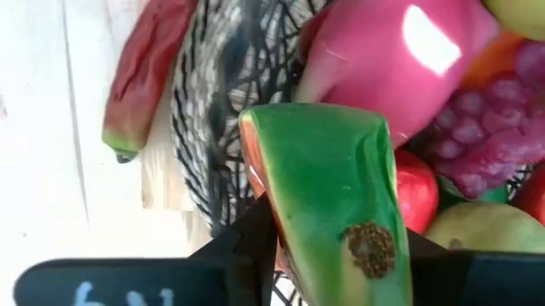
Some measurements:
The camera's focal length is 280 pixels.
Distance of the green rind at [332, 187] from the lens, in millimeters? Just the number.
73

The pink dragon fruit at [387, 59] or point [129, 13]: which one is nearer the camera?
pink dragon fruit at [387, 59]

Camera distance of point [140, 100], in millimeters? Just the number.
185

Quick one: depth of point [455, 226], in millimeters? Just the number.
179

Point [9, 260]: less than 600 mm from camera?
yes

